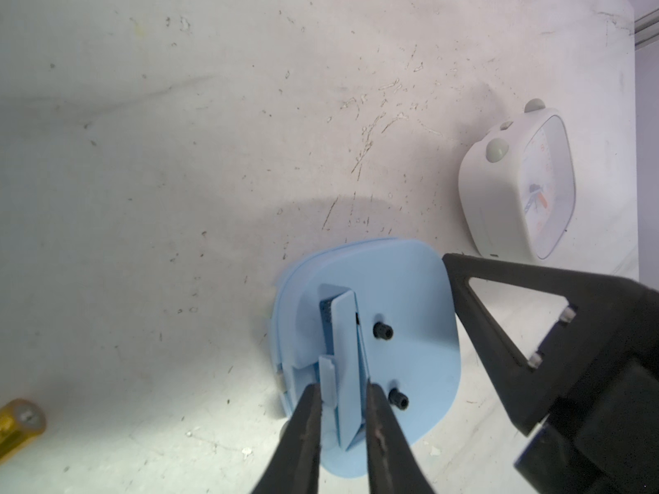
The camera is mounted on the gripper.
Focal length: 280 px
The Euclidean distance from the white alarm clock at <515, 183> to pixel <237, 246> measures 160 millimetres.
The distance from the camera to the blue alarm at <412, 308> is 129 millimetres.
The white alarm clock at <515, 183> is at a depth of 158 millimetres.
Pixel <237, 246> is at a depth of 134 millimetres.
